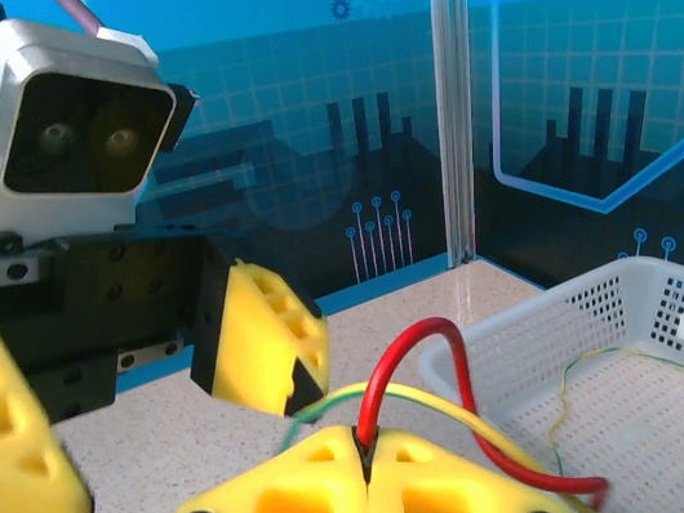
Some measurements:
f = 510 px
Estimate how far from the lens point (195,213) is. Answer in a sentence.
The depth of point (195,213) is 72.9 centimeters.
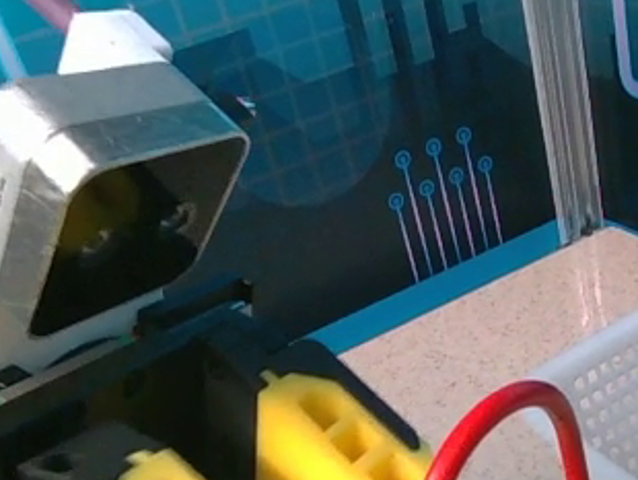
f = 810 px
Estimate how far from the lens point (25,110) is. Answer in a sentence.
The depth of point (25,110) is 13.5 centimeters.
